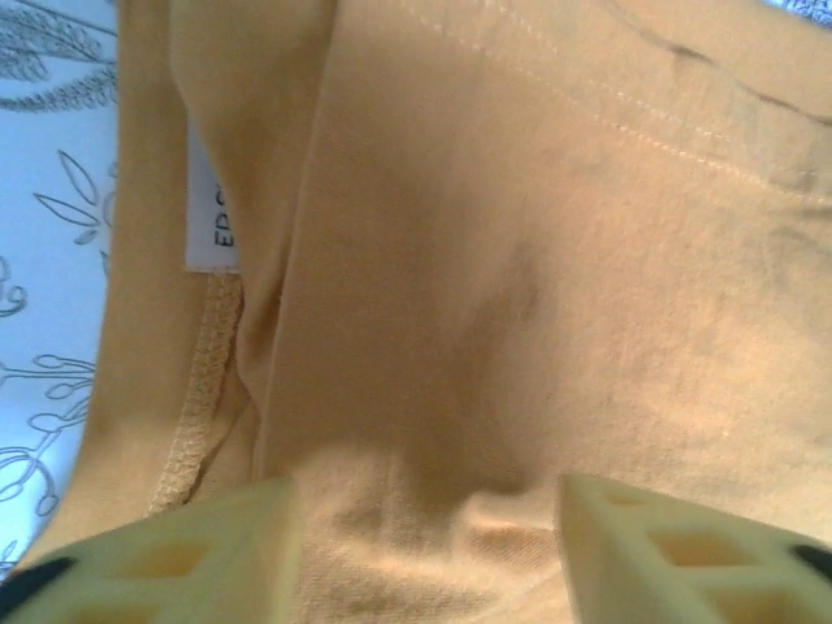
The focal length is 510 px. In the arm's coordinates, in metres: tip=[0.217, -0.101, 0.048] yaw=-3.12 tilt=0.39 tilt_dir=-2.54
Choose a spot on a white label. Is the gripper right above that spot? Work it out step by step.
White label: at (212, 252)
Going straight down, the gripper lands at: (420, 481)
Error right in the picture ≈ -0.035 m
Error up in the picture ≈ 0.044 m
Picture right, in the arm's axes = (cos(yaw), sin(yaw)) = (cos(-3.12), sin(-3.12)) = (-1.000, -0.022)
Picture up, in the arm's axes = (-sin(yaw), cos(yaw)) = (0.022, -1.000)
Move = error right × picture right + error up × picture up = -0.035 × (-1.000, -0.022) + 0.044 × (0.022, -1.000) = (0.036, -0.043) m
New position = tip + move = (0.217, -0.101) + (0.036, -0.043) = (0.253, -0.144) m
Distance to move = √(0.036² + (-0.043)²) = 0.056 m
Lined up (within 0.02 m)? 0.056 ≥ 0.02, so no
